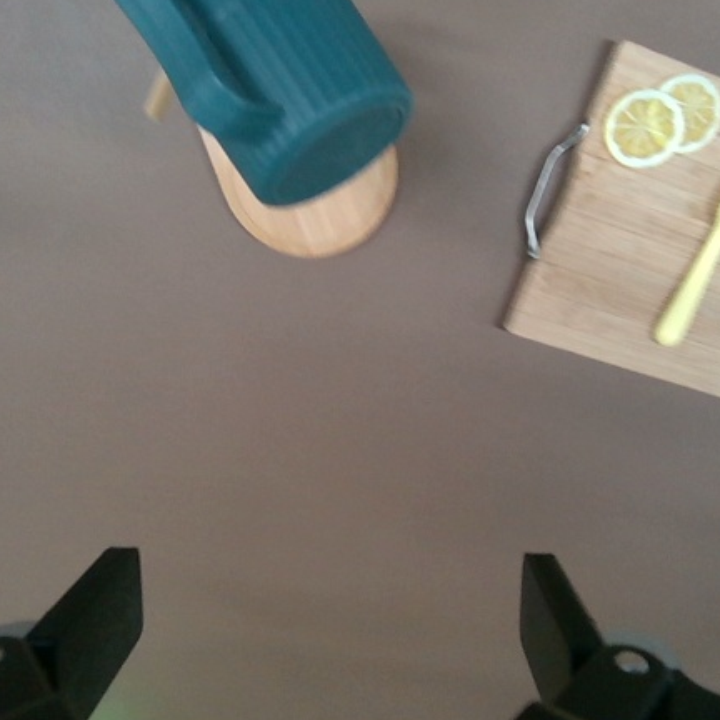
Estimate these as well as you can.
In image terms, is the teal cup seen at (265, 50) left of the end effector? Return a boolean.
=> true
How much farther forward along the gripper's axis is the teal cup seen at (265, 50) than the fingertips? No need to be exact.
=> Still 0.08 metres.
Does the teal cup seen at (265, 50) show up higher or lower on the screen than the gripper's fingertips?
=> In the shot, the teal cup seen at (265, 50) appears higher than the gripper's fingertips.
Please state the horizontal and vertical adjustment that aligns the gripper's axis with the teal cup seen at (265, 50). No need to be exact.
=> It's 0.03 metres to the left and 0.16 metres up.
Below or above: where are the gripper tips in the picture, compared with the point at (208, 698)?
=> The gripper tips appear above the point at (208, 698) in the picture.
